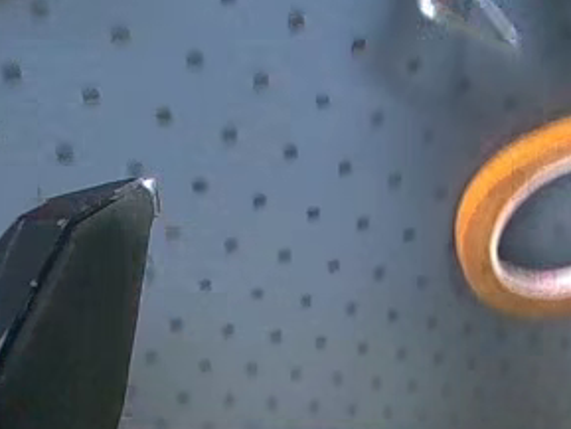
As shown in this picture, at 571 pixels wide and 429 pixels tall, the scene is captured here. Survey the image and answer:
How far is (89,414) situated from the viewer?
0.275 feet

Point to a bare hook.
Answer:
[459, 0]

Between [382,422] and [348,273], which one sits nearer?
[348,273]

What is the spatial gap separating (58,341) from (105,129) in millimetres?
187

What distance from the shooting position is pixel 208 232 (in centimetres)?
29.7

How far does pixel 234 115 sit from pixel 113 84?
0.134ft

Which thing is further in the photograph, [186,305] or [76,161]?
[186,305]

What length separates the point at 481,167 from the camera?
0.986ft

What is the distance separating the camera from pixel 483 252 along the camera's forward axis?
326mm

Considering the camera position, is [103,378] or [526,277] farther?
[526,277]

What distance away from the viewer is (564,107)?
287 millimetres

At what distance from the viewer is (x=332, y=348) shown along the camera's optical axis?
36.4cm

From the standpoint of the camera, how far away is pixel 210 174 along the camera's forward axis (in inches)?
10.93

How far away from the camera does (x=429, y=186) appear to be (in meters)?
0.303

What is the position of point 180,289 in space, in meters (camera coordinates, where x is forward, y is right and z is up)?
(0.315, -0.041, -0.029)

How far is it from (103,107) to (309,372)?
178 mm

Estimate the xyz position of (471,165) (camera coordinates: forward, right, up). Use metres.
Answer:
(0.299, 0.073, 0.019)
